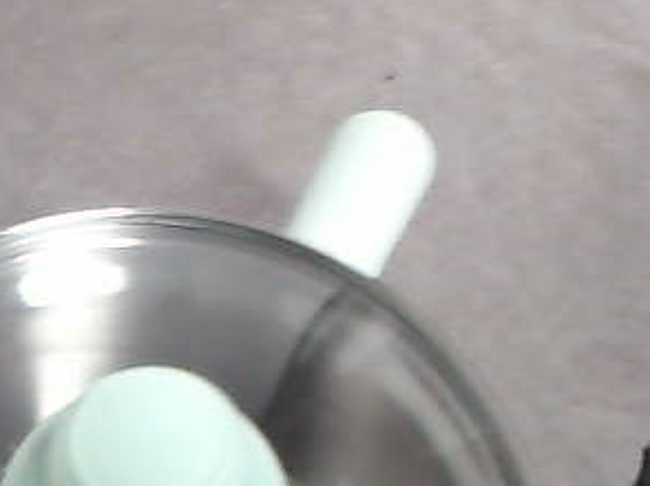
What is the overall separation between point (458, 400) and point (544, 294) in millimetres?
226

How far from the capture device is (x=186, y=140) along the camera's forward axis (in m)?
0.443

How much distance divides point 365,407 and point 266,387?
0.079ft

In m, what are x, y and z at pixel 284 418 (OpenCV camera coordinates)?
(-0.009, 0.039, 0.224)

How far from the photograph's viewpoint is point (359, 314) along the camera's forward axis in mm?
221

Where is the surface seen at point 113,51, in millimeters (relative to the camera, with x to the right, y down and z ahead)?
(-100, -91, 470)

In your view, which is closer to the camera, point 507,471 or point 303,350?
point 507,471

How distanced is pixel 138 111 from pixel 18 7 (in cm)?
8.8

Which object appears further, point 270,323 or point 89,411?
point 270,323

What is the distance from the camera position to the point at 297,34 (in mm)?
499

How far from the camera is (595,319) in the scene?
422 mm

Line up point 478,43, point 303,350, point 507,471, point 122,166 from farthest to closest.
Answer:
point 478,43 → point 122,166 → point 303,350 → point 507,471

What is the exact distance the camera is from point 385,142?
29.4cm

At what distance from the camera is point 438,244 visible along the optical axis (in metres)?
0.433

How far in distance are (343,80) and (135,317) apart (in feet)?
0.917

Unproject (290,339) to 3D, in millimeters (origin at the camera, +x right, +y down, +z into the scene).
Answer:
(-8, 21, 223)

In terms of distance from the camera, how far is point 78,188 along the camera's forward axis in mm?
414

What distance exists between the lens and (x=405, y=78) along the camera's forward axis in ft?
1.617

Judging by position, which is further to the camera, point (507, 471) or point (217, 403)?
point (507, 471)

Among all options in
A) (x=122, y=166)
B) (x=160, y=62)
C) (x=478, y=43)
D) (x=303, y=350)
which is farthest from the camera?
(x=478, y=43)

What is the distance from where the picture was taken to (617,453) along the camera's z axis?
0.384 m

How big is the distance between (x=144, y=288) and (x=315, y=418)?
0.048 meters

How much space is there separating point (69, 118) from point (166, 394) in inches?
12.03
